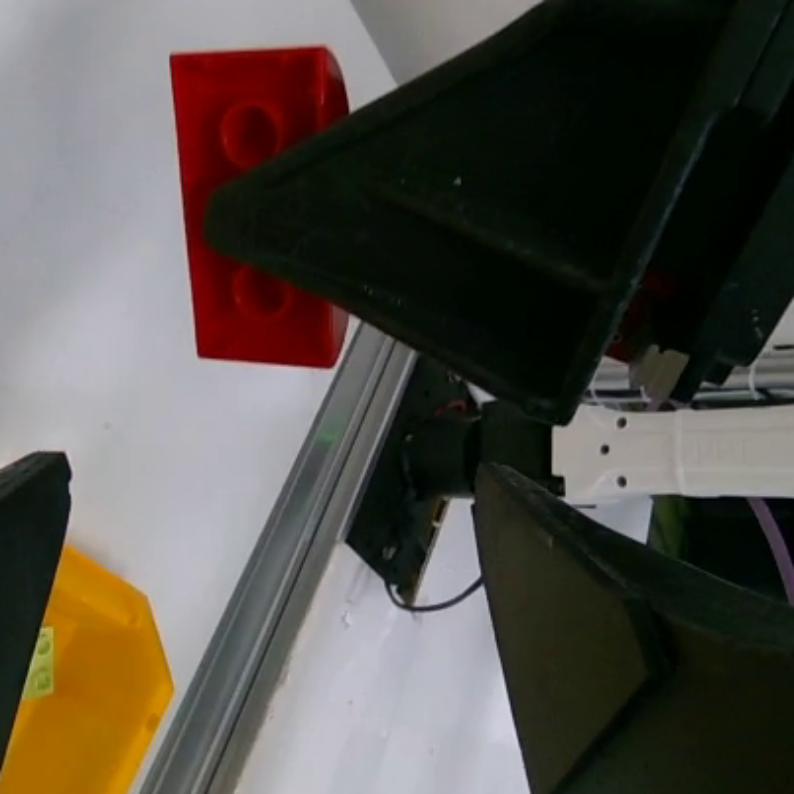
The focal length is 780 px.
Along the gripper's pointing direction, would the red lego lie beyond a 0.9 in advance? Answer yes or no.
yes
